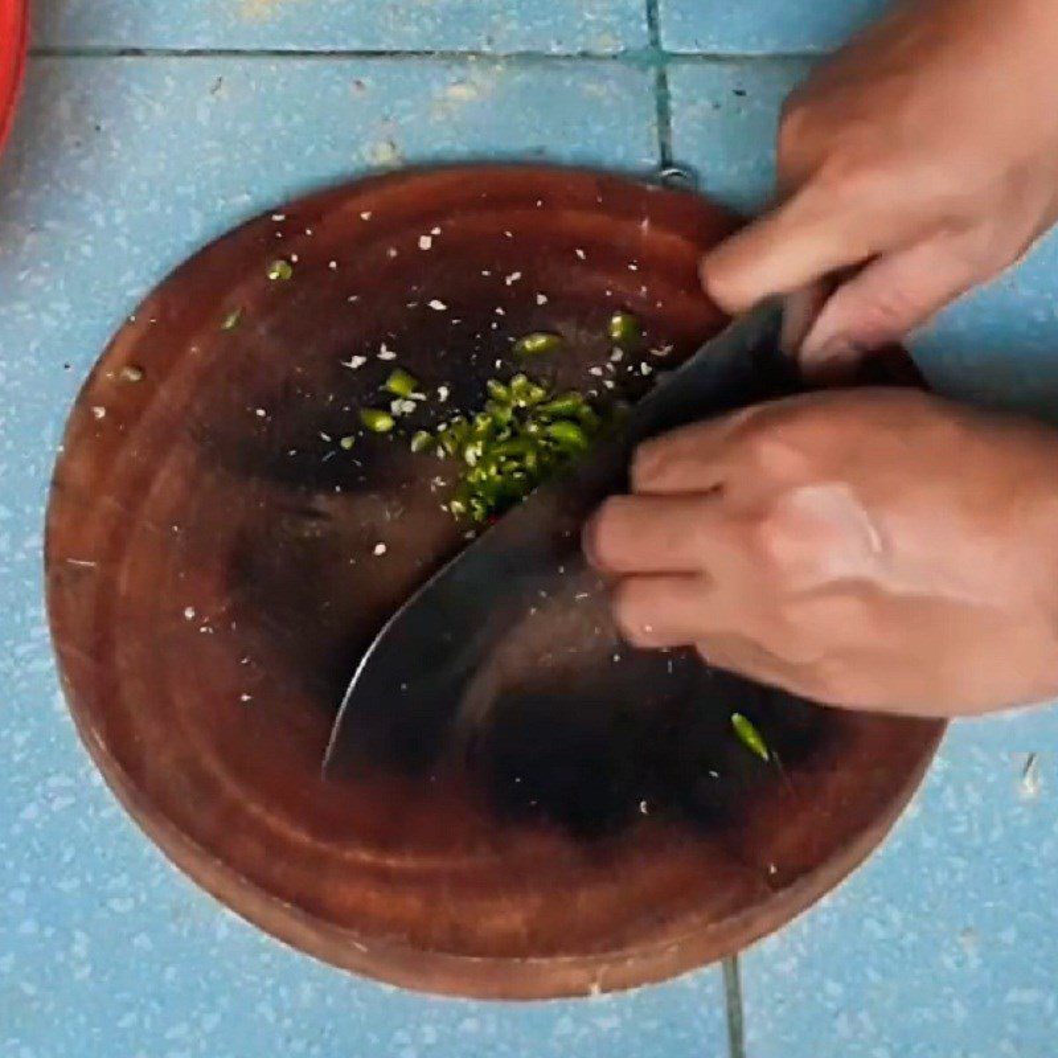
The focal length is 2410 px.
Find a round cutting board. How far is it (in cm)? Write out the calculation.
Location: (304, 583)
Edges: (205, 253), (642, 980)
Apparent size = sqrt((642 - 205)**2 + (980 - 253)**2) = 848 px
Actual size ~ 27.4 cm
Distance from the camera = focal length * actual size / apparent size = 2410 * 27.4 / 848 = 77.9 cm
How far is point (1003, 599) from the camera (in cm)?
69.8
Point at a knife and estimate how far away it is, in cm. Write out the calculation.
Location: (529, 562)
Edges: (327, 773), (779, 304)
Apparent size = sqrt((779 - 327)**2 + (773 - 304)**2) = 651 px
Actual size ~ 20.9 cm
Distance from the camera = focal length * actual size / apparent size = 2410 * 20.9 / 651 = 77.4 cm
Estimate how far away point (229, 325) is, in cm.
80.9
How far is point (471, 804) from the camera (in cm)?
76.4
